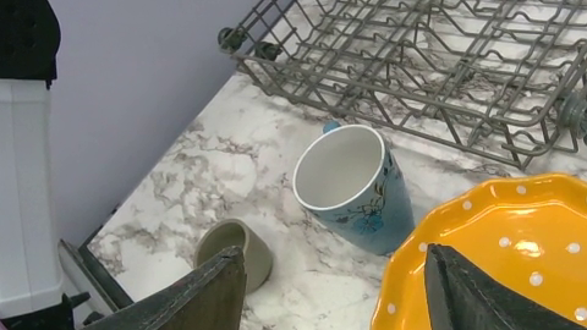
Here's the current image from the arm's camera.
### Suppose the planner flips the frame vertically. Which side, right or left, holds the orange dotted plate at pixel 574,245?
right

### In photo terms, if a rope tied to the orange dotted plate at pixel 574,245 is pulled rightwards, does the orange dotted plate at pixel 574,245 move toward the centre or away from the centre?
away from the centre

